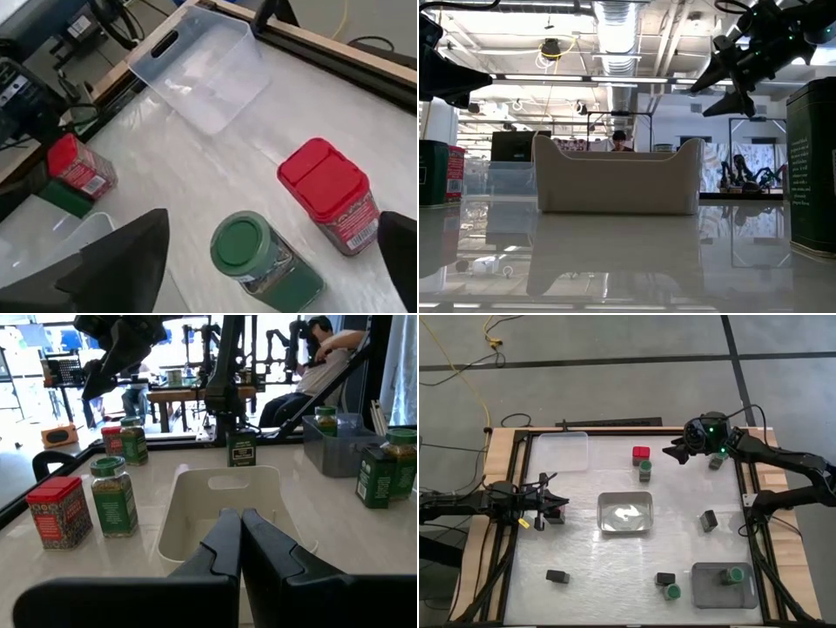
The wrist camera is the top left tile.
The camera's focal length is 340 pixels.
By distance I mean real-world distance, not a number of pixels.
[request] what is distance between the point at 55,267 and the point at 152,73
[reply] I get 0.576 metres.
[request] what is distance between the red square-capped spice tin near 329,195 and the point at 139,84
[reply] I get 0.525 metres.
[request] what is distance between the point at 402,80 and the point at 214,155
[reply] I get 0.236 metres.
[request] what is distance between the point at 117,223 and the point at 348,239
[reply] I get 0.326 metres.
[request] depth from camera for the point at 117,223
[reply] Somewhere near 0.480 metres.
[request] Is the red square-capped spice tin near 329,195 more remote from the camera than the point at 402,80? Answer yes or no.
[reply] no
